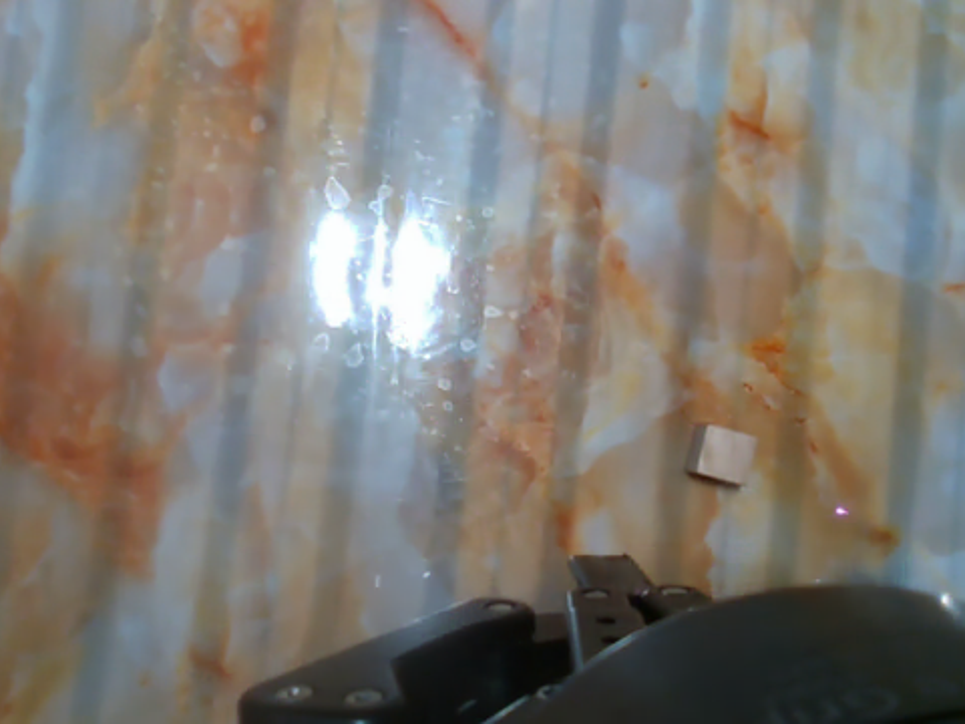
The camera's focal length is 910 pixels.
grip width for the small block	2.3 centimetres.
